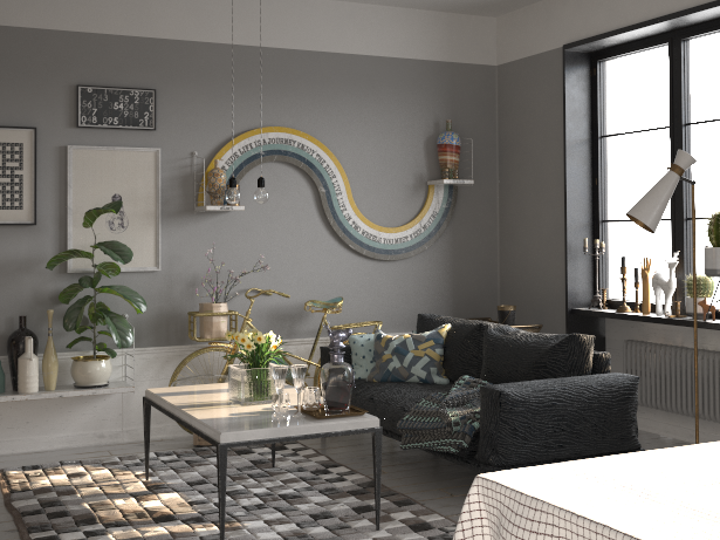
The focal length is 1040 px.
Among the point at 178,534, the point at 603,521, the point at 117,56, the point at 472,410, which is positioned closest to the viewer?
the point at 603,521

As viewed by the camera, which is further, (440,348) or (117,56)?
(117,56)

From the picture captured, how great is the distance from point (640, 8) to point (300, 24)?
2.39 meters

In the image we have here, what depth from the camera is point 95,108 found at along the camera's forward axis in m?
6.74

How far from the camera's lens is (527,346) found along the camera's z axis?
5.60m

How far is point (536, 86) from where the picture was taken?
741 centimetres

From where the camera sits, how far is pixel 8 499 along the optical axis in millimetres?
5413

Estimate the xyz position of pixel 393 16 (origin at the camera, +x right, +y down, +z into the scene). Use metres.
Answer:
(0.25, -1.87, 7.57)

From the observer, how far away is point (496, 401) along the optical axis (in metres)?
4.86

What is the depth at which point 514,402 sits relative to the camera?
485 centimetres

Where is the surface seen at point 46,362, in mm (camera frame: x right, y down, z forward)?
(-1872, 548, 6458)

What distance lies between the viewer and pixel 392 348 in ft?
21.1

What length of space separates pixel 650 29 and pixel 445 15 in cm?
191

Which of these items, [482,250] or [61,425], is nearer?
[61,425]

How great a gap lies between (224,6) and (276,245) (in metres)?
1.67

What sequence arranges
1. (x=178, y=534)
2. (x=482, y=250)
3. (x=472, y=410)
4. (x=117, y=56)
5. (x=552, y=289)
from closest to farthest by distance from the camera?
(x=178, y=534), (x=472, y=410), (x=117, y=56), (x=552, y=289), (x=482, y=250)

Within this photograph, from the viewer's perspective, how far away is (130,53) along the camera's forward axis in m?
6.83

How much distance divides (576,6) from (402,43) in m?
1.36

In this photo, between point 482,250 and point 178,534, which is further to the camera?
point 482,250

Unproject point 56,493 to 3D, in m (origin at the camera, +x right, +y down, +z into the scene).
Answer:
(-1.52, 1.12, 5.46)

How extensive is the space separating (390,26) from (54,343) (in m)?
3.20

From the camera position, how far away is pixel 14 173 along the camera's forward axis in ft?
21.5

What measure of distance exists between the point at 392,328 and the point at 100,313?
83.6 inches
